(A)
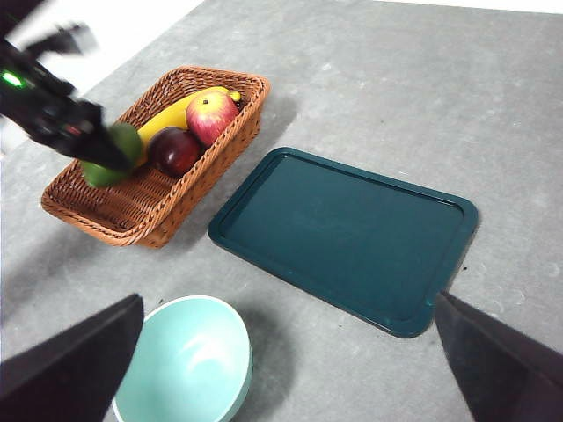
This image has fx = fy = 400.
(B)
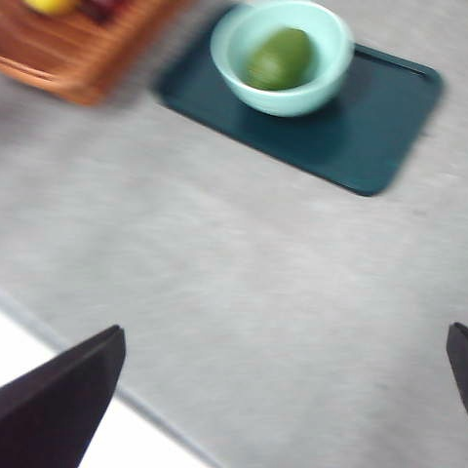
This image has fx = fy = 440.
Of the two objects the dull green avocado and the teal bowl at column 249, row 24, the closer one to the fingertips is the dull green avocado.
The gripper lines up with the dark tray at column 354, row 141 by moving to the right.
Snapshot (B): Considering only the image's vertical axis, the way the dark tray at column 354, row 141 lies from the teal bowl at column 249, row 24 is down.
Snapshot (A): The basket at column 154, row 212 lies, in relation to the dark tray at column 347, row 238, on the left side of it in the image.
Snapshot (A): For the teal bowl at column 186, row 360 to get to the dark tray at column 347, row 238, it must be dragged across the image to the right.
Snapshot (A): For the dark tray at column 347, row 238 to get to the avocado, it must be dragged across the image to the left.
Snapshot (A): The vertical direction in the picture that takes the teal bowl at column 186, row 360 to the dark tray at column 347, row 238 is up.
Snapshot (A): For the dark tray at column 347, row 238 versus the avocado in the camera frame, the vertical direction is down.
